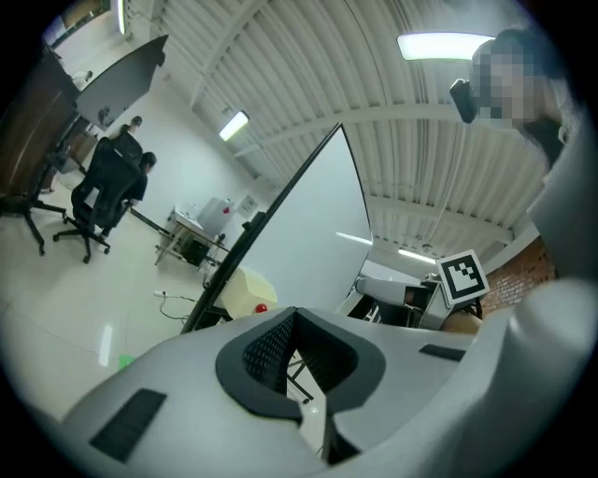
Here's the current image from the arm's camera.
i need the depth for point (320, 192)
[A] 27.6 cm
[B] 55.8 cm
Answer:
[B] 55.8 cm
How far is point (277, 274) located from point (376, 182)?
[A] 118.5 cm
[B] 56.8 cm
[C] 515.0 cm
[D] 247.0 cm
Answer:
[D] 247.0 cm
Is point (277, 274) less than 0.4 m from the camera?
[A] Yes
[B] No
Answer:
[B] No
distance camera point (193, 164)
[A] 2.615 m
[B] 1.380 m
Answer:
[A] 2.615 m
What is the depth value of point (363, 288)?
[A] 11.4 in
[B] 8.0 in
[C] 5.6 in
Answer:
[B] 8.0 in
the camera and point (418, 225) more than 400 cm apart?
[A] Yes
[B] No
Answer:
[B] No
